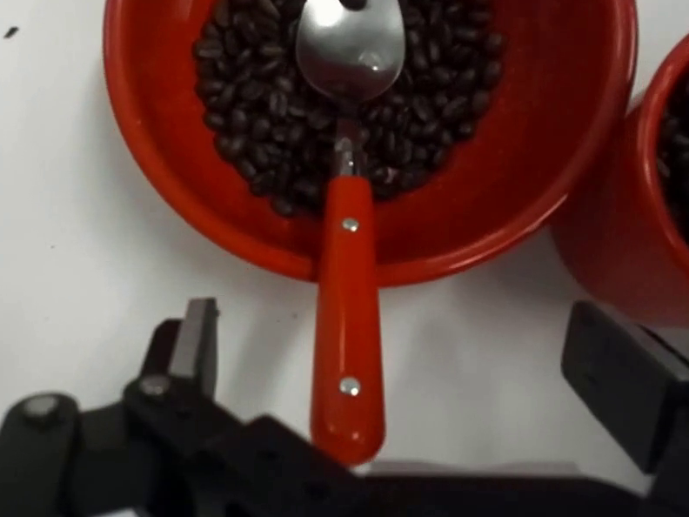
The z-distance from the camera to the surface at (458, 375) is 9.4 in.
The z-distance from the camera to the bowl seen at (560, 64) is 8.6 in.
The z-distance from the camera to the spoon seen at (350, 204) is 7.3 in.
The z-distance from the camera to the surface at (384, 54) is 9.3 in.
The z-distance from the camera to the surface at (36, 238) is 9.5 in.
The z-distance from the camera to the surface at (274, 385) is 9.3 in.
